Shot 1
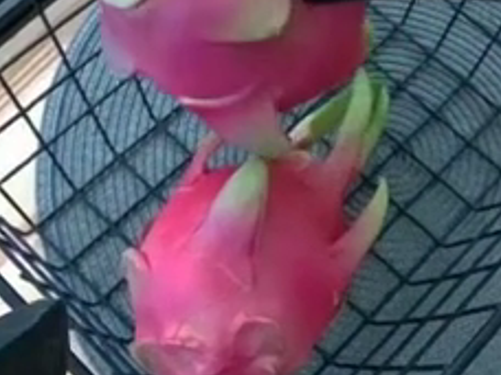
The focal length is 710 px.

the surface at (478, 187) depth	15.2 inches
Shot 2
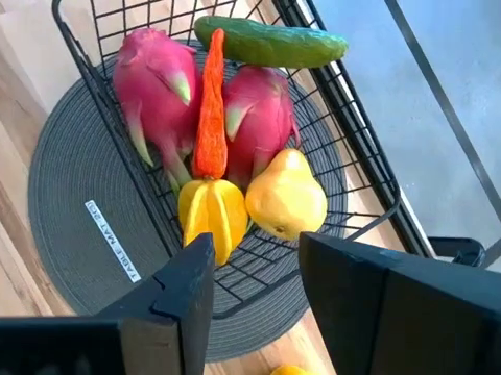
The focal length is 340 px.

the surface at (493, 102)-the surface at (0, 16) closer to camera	the surface at (0, 16)
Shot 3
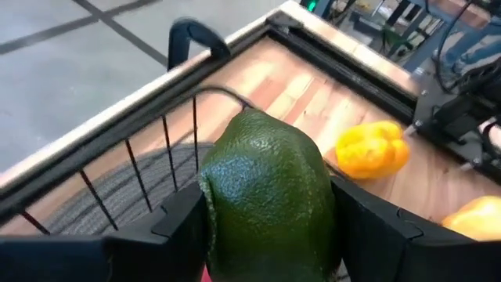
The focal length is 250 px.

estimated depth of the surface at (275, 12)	20.5 inches
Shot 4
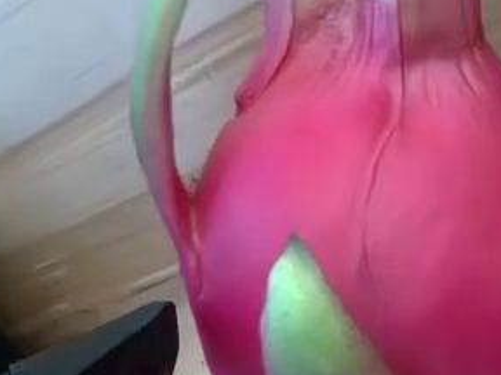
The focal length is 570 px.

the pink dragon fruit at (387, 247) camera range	3.5 inches
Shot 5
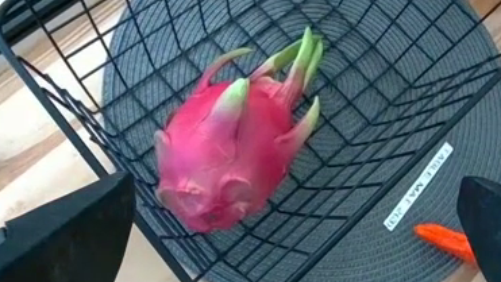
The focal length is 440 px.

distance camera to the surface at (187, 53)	15.3 inches
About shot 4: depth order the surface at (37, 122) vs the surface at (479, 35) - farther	the surface at (37, 122)
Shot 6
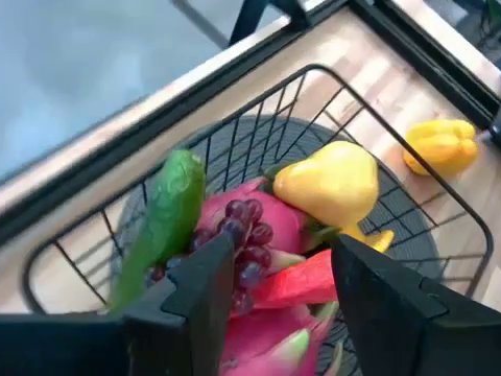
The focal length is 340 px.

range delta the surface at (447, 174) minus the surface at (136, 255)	7.8 inches
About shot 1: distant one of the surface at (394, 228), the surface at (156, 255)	the surface at (394, 228)
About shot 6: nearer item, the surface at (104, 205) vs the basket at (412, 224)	the surface at (104, 205)
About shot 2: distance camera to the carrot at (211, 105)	12.5 inches
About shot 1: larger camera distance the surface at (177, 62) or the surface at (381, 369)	the surface at (381, 369)
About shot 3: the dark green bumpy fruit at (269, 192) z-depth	3.1 inches
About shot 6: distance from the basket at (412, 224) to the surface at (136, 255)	13.5 inches
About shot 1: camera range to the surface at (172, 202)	12.6 inches
